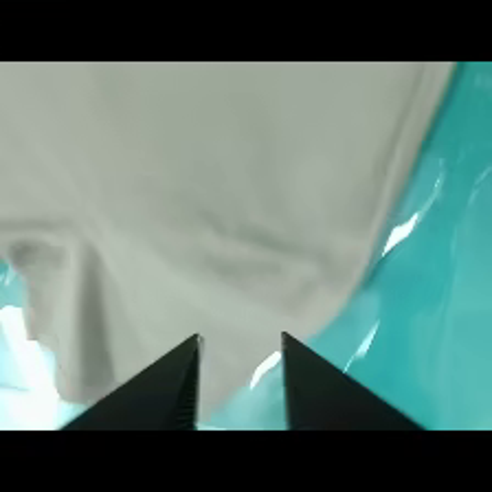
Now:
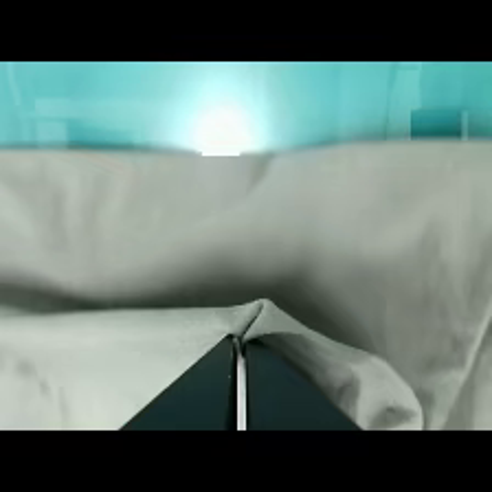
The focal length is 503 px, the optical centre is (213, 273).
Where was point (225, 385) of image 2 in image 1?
on the gripper
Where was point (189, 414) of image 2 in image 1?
on the gripper
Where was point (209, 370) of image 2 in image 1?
on the gripper
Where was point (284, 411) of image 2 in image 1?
on the gripper
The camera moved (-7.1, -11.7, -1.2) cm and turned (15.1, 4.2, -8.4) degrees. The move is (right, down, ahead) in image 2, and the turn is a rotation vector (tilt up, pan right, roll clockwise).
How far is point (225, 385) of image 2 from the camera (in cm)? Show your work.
In image 1: it moves with the camera, so can't triangulate
Depth by eye ≈ 12.7 cm
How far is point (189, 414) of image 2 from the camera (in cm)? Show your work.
In image 1: it moves with the camera, so can't triangulate
Depth by eye ≈ 11.0 cm
